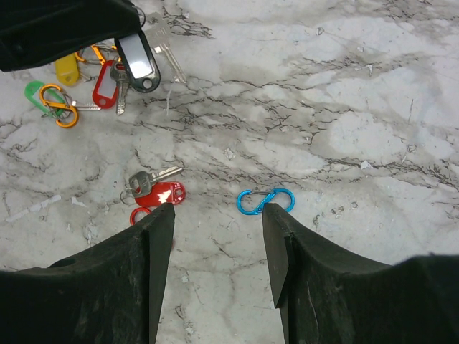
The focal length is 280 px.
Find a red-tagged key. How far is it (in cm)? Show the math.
Position in the image: (104, 94)
Endpoints: (105, 63), (105, 108)
Apparent size = 108 − 63 = 45 px
Physical size ≈ 4.4 cm
Distance from the camera = focal length × physical size / apparent size = 280 × 4.4 / 45 = 27.4 cm
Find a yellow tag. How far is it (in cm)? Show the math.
Position in the image: (67, 73)
Endpoints: (55, 73), (77, 68)
Apparent size = √((77 − 55)² + (73 − 68)²) = 23 px
Physical size ≈ 2.3 cm
Distance from the camera = focal length × physical size / apparent size = 280 × 2.3 / 23 = 28.0 cm
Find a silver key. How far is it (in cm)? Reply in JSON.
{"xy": [142, 180], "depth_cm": 26.8}
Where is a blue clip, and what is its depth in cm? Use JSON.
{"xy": [270, 195], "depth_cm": 25.3}
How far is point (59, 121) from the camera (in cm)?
28.2
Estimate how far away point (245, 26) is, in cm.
27.4
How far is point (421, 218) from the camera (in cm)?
24.3
